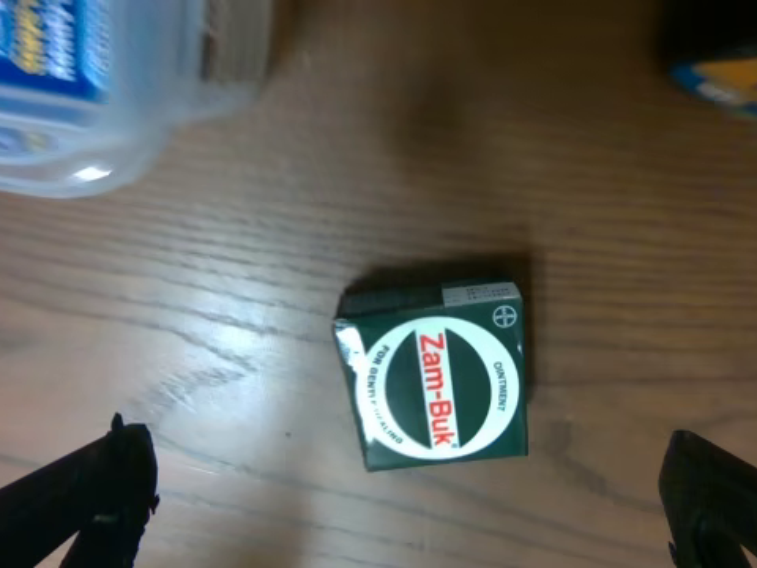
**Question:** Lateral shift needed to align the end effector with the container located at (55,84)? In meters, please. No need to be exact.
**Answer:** 0.10 meters to the left

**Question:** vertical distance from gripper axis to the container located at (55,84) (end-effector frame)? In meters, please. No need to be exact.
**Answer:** 0.06 meters up

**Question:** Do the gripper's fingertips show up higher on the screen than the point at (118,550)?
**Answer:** yes

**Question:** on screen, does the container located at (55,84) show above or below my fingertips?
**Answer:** above

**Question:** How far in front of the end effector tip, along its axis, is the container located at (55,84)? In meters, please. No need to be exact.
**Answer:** 0.08 meters

